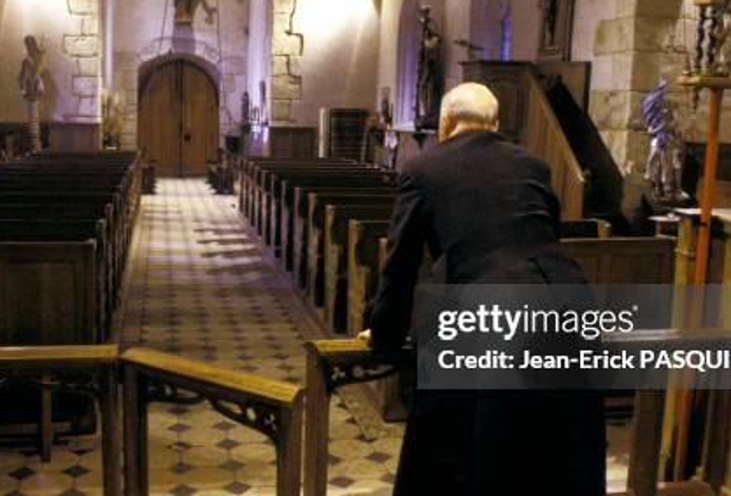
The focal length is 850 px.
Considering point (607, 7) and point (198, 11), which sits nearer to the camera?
point (607, 7)

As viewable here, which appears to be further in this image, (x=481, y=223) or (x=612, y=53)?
(x=612, y=53)

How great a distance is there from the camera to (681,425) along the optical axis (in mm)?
3589

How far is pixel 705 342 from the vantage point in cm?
309

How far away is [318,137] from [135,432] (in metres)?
14.9

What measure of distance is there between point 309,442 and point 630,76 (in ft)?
19.6

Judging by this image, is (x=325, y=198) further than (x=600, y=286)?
Yes

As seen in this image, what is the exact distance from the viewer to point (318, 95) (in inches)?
679

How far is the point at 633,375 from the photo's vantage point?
132 inches

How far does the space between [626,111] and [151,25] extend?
49.1 ft

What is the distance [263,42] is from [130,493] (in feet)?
52.4

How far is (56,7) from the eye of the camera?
15594mm

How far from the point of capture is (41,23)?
15.6 metres

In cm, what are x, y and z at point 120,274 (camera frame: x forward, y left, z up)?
(752, 220, -24)

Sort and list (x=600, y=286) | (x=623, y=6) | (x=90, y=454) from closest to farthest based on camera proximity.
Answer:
(x=90, y=454) → (x=600, y=286) → (x=623, y=6)

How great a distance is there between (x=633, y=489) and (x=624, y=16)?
5598mm

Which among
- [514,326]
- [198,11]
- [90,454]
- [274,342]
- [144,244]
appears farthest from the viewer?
[198,11]

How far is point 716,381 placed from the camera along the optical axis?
3.45 metres

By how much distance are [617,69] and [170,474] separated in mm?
5918

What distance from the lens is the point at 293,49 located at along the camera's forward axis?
1682cm

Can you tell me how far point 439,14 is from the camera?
1364cm

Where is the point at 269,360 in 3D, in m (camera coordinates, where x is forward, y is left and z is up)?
(5.72, 0.65, -0.75)

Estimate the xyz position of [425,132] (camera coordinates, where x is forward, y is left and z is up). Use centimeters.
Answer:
(1208, -84, 165)
